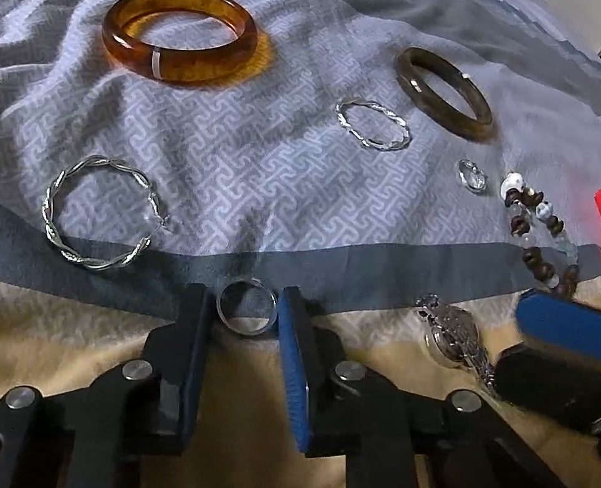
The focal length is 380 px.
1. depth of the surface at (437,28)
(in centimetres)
27.2 centimetres.
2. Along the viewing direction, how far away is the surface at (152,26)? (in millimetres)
154 millimetres.
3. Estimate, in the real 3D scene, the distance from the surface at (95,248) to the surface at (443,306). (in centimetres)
12.1 centimetres.
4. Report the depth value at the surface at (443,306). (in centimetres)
13.7 centimetres.
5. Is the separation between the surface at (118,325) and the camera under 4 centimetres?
No.
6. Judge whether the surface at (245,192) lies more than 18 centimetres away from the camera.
No.
